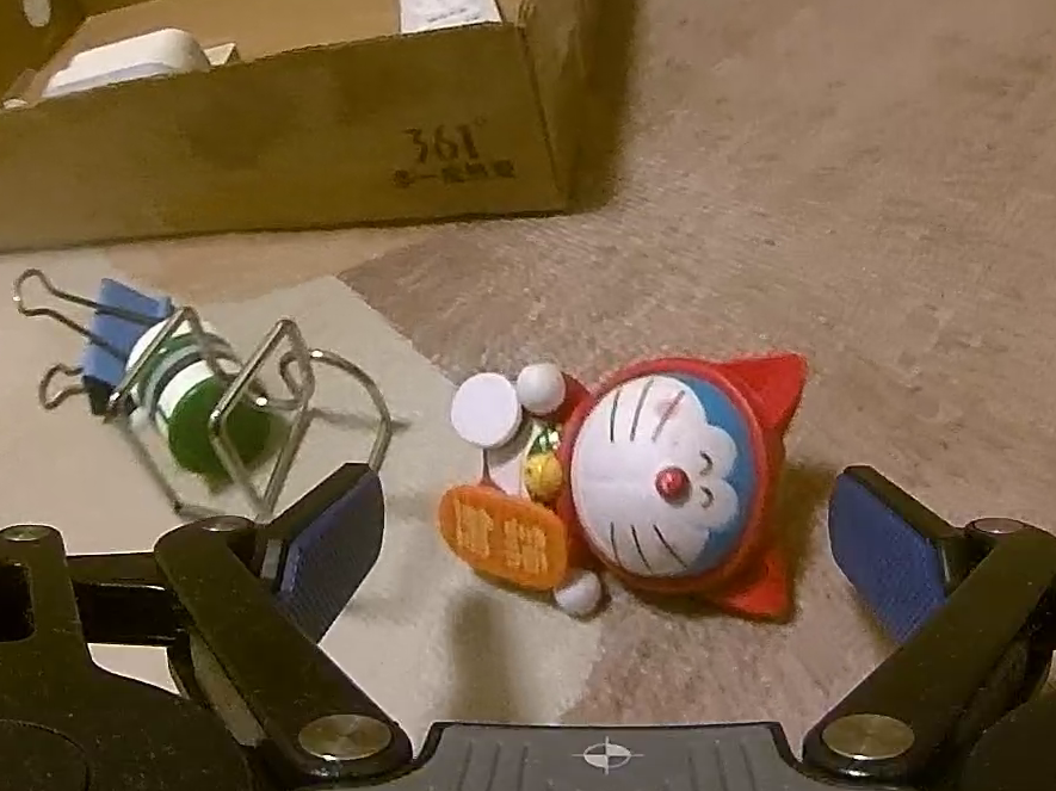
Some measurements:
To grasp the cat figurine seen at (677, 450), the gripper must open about 1.6 inches.
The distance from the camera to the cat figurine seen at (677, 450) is 6.2 inches.
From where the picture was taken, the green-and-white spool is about 8.0 inches away.
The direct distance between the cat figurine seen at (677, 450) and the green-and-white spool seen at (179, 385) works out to 5.0 inches.
